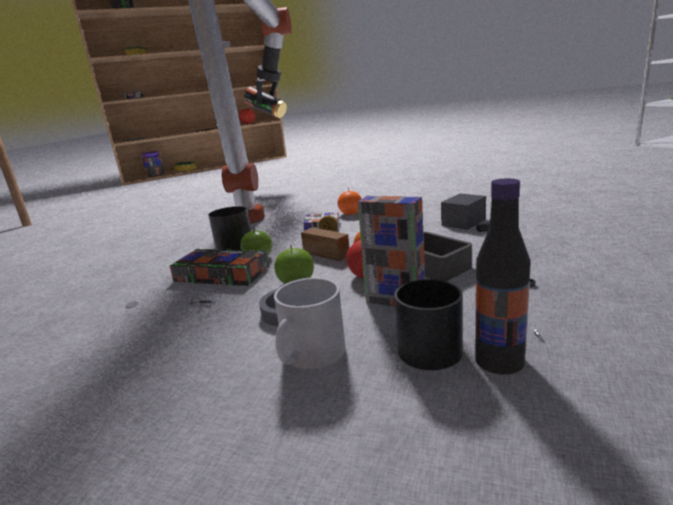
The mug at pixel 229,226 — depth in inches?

39.3 in.

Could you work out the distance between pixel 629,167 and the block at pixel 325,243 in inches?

42.4 in.

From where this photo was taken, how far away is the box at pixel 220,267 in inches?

34.4 in.

